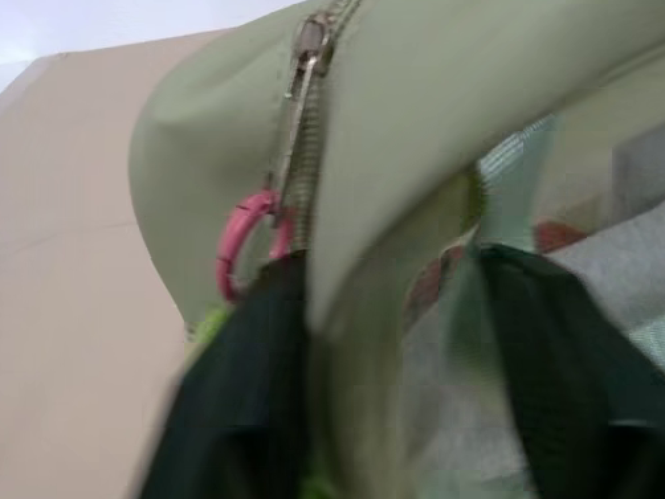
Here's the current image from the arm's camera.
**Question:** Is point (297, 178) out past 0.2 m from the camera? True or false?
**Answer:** False.

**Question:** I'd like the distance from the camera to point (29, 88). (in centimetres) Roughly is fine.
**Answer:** Roughly 59 cm.

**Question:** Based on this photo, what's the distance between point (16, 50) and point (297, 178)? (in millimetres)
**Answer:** Roughly 692 mm.

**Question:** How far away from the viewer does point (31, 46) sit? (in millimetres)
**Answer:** Roughly 631 mm.

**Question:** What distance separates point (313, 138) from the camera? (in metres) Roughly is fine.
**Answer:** Roughly 0.10 m.

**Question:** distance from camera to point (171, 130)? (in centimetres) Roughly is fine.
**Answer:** Roughly 12 cm.

